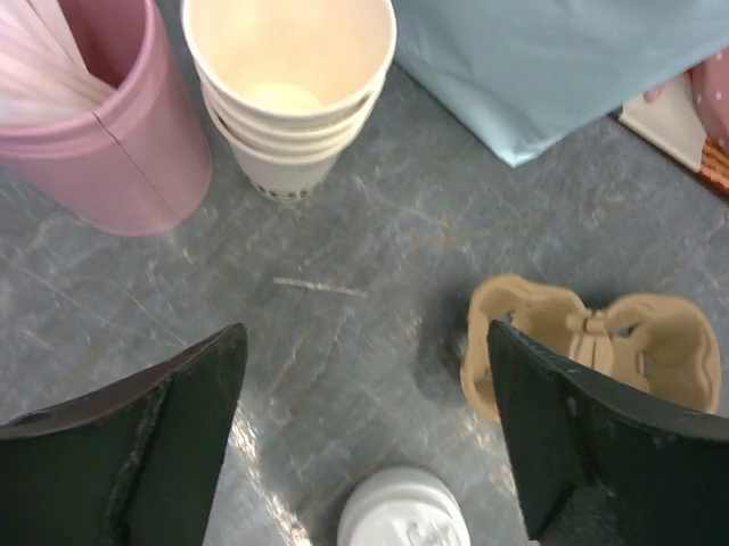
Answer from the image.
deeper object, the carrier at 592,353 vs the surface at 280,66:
the carrier at 592,353
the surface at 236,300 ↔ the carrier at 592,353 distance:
26.3 cm
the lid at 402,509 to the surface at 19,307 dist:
29.0 cm
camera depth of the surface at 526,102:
28.2 cm
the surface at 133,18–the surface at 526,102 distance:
23.4 cm
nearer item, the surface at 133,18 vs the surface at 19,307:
the surface at 133,18
